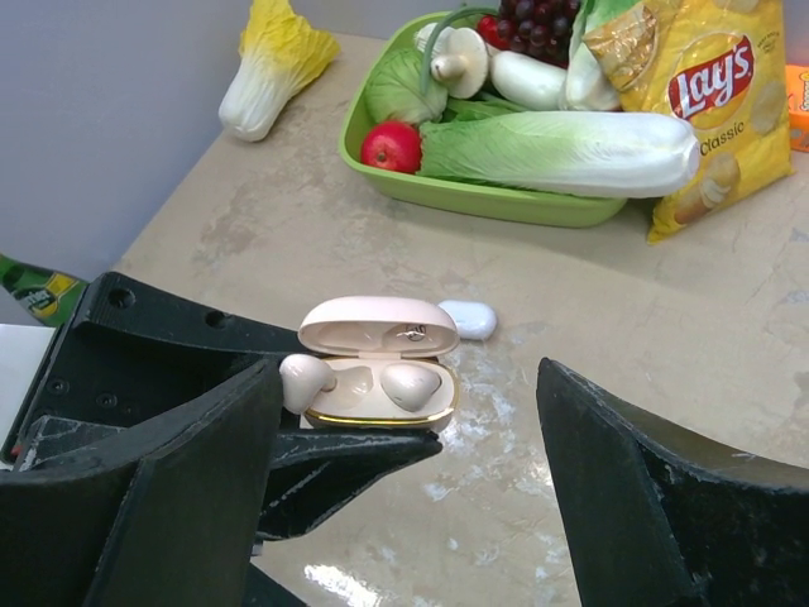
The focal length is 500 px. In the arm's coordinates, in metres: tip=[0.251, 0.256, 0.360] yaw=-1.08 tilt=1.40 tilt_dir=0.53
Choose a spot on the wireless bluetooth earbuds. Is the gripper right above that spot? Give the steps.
Wireless bluetooth earbuds: at (411, 385)
Going straight down, the gripper lands at: (417, 382)
Error right in the image ≈ -0.002 m
Error up in the image ≈ -0.001 m
Image right, in the arm's axes = (cos(yaw), sin(yaw)) = (cos(-1.08), sin(-1.08)) = (0.471, -0.882)
Image up, in the arm's axes = (-sin(yaw), cos(yaw)) = (0.882, 0.471)
Move = error right × image right + error up × image up = -0.002 × (0.471, -0.882) + (-0.001) × (0.882, 0.471) = (-0.002, 0.001) m
Target = tip + move = (0.251, 0.256) + (-0.002, 0.001) = (0.249, 0.257) m
Distance to move = √((-0.002)² + 0.001²) = 0.002 m
Lined up (within 0.02 m)? 0.002 < 0.02, so yes
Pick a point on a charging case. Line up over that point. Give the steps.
Charging case: at (379, 407)
Going straight down, the gripper lands at: (417, 382)
Error right in the image ≈ -0.014 m
Error up in the image ≈ -0.006 m
Image right, in the arm's axes = (cos(yaw), sin(yaw)) = (cos(-1.08), sin(-1.08)) = (0.471, -0.882)
Image up, in the arm's axes = (-sin(yaw), cos(yaw)) = (0.882, 0.471)
Move = error right × image right + error up × image up = -0.014 × (0.471, -0.882) + (-0.006) × (0.882, 0.471) = (-0.012, 0.010) m
Target = tip + move = (0.251, 0.256) + (-0.012, 0.010) = (0.239, 0.266) m
Distance to move = √((-0.012)² + 0.010²) = 0.016 m
Lined up before moving (within 0.02 m)? 0.016 < 0.02, so yes
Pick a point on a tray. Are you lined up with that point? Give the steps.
Tray: at (507, 200)
Going straight down, the gripper lands at: (417, 382)
Error right in the image ≈ 0.036 m
Error up in the image ≈ 0.297 m
Image right, in the arm's axes = (cos(yaw), sin(yaw)) = (cos(-1.08), sin(-1.08)) = (0.471, -0.882)
Image up, in the arm's axes = (-sin(yaw), cos(yaw)) = (0.882, 0.471)
Move = error right × image right + error up × image up = 0.036 × (0.471, -0.882) + 0.297 × (0.882, 0.471) = (0.279, 0.108) m
Target = tip + move = (0.251, 0.256) + (0.279, 0.108) = (0.530, 0.364) m
Distance to move = √(0.279² + 0.108²) = 0.299 m
Lined up (within 0.02 m)? 0.299 ≥ 0.02, so no
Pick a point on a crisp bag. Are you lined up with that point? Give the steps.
Crisp bag: at (700, 101)
Going straight down, the gripper lands at: (417, 382)
Error right in the image ≈ 0.218 m
Error up in the image ≈ 0.327 m
Image right, in the arm's axes = (cos(yaw), sin(yaw)) = (cos(-1.08), sin(-1.08)) = (0.471, -0.882)
Image up, in the arm's axes = (-sin(yaw), cos(yaw)) = (0.882, 0.471)
Move = error right × image right + error up × image up = 0.218 × (0.471, -0.882) + 0.327 × (0.882, 0.471) = (0.391, -0.038) m
Target = tip + move = (0.251, 0.256) + (0.391, -0.038) = (0.642, 0.218) m
Distance to move = √(0.391² + (-0.038)²) = 0.393 m
Lined up (within 0.02 m)? 0.393 ≥ 0.02, so no
